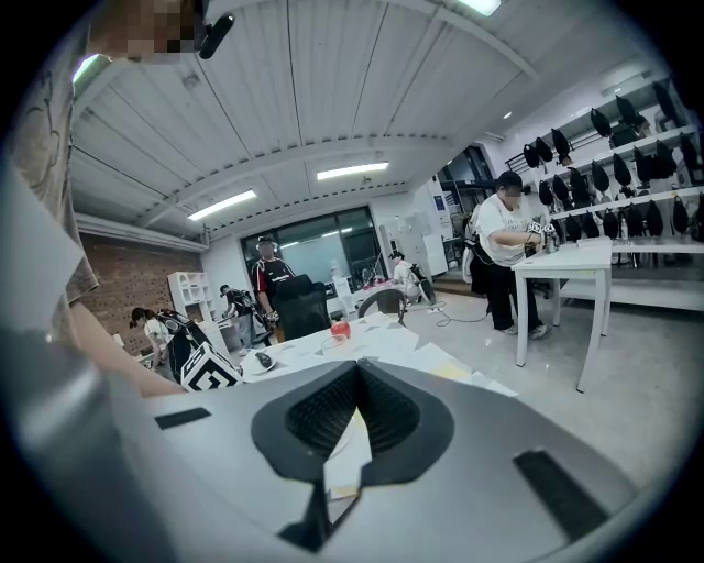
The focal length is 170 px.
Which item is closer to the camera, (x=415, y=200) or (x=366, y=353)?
(x=366, y=353)

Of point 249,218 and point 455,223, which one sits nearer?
point 249,218

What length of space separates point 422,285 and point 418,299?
1.330 ft

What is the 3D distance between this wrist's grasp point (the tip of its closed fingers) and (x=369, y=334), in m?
0.553

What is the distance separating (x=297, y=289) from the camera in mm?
1444

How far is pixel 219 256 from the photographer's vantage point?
11.163 feet

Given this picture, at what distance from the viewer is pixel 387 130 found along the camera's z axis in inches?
79.37

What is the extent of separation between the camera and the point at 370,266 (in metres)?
4.281

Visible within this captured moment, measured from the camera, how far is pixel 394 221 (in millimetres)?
3738

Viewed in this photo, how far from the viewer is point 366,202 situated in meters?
4.056

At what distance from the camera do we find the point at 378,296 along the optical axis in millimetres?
1758

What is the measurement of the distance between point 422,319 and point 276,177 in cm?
335.6

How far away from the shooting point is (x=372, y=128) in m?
1.910

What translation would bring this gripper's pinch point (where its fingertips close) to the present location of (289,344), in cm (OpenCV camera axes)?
(-31.0, 25.8, 61.8)

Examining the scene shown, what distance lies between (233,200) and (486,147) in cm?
851.1

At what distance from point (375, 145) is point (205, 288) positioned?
4489 mm

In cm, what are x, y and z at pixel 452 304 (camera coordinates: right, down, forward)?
(160.7, 42.2, 255.2)

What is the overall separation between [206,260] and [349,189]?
3999mm

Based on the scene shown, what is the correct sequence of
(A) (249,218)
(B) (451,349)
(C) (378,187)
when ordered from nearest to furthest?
(B) (451,349) < (A) (249,218) < (C) (378,187)

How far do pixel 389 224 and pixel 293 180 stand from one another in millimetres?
2269

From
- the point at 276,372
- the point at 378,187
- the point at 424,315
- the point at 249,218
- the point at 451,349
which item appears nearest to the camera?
the point at 276,372

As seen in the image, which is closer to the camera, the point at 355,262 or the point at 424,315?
the point at 424,315

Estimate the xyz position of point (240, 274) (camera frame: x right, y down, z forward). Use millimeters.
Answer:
(-2814, -111, 3538)

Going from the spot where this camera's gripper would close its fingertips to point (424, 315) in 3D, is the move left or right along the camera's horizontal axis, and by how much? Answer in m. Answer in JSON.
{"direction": "right", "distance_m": 1.072}

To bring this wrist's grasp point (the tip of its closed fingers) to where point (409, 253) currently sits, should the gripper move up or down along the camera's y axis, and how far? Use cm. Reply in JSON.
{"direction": "up", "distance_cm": 65.6}

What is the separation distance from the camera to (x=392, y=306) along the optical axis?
1.685 m

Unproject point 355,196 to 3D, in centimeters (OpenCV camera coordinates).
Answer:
(-2.6, -210.2, 396.3)
